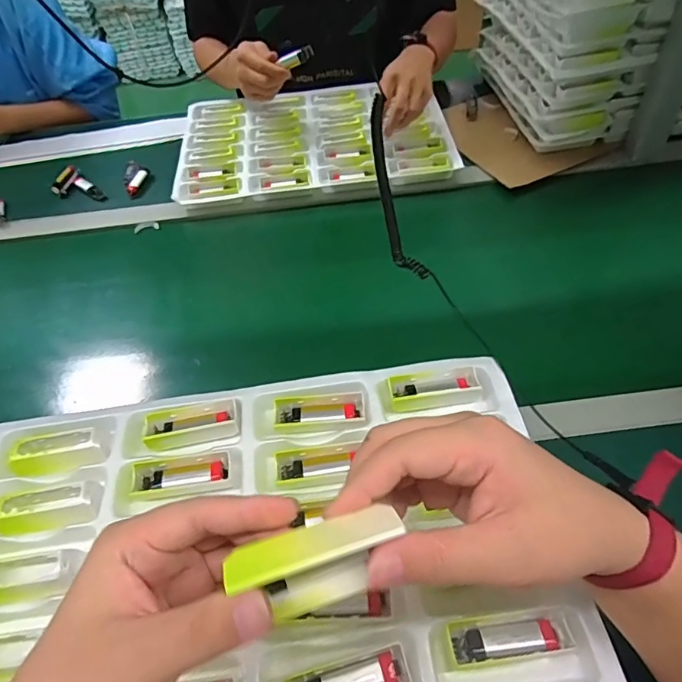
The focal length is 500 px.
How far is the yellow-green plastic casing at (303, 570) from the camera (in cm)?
21.9
